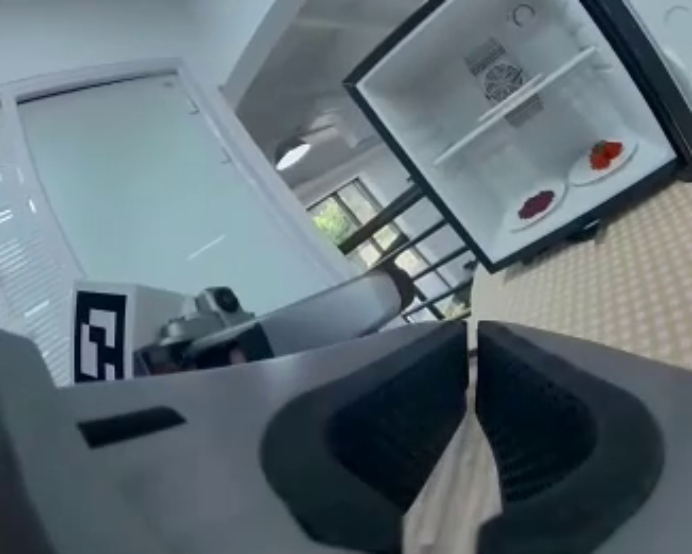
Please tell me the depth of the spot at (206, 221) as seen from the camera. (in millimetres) About 1534 millimetres.
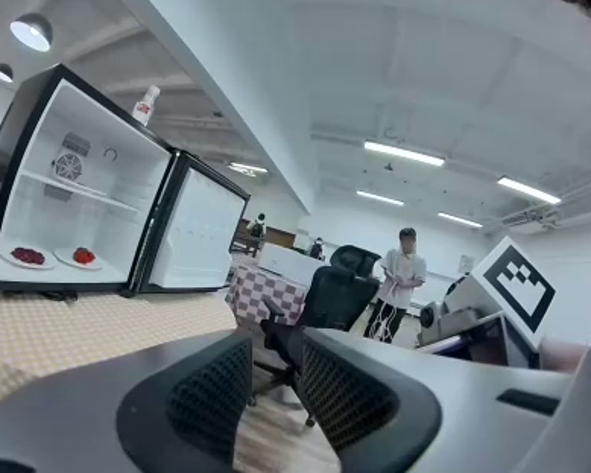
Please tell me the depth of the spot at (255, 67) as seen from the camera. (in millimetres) About 1969 millimetres.
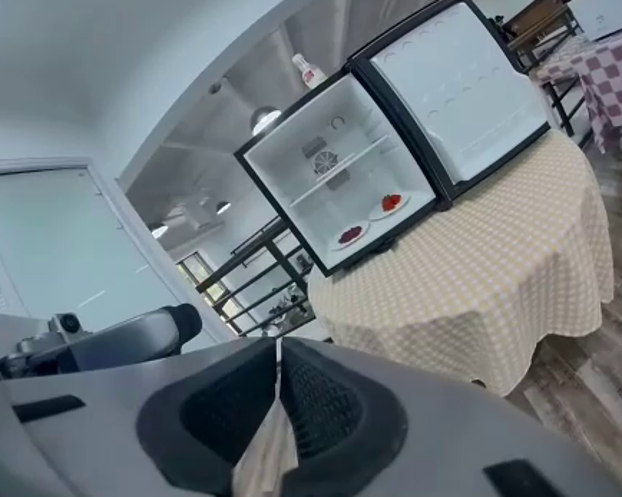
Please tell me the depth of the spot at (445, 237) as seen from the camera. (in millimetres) About 473 millimetres.
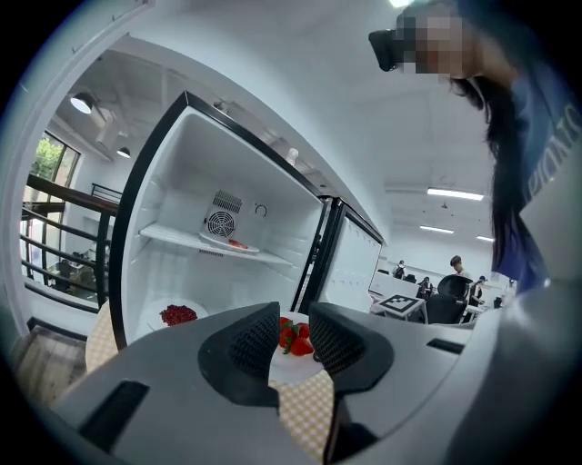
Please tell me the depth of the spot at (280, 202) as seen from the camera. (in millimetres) About 409 millimetres.
